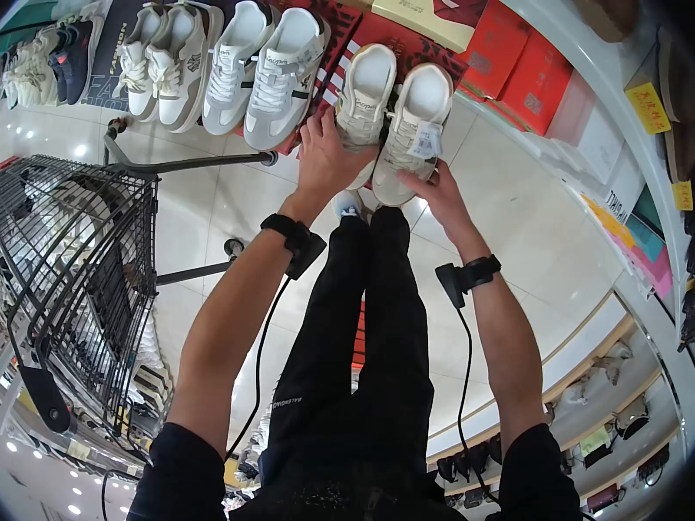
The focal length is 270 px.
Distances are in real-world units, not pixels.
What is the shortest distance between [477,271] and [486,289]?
3.0 centimetres

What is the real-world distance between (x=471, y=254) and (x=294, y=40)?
0.40 metres

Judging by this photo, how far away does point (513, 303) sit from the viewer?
31.7 centimetres

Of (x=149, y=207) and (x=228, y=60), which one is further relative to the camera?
(x=149, y=207)

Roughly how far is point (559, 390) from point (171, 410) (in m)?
3.08

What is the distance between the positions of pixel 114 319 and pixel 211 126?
1.531 ft

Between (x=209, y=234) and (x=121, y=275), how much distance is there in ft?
2.31

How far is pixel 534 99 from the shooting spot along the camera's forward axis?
18.59 inches

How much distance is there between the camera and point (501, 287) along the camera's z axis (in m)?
0.33

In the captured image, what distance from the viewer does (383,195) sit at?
444mm

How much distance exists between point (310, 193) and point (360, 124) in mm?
134

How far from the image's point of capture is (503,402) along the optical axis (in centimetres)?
28.0

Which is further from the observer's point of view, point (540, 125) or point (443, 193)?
point (540, 125)

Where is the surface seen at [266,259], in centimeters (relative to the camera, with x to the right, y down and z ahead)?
(-9.1, -0.1, 29.1)

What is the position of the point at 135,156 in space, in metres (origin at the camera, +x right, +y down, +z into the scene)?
(-0.988, -0.497, 0.893)

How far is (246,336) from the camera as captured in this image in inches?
11.22

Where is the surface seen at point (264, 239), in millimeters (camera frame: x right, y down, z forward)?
(-96, -25, 298)

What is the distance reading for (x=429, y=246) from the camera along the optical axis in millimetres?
1078

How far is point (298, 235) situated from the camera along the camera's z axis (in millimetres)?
317

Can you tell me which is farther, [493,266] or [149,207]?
[149,207]

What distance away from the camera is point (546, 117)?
19.59 inches
